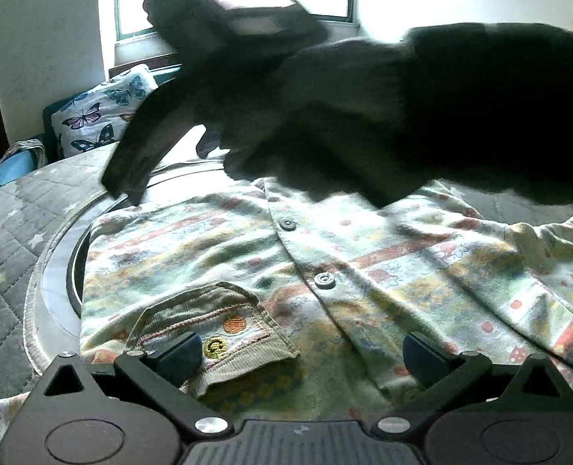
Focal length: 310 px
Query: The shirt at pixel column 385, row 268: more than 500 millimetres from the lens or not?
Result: Nope.
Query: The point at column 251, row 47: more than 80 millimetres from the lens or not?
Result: Yep.
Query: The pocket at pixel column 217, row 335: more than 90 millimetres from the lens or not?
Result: Yep.
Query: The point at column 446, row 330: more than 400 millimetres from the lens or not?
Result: Nope.
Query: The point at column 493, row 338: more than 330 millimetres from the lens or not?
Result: Nope.
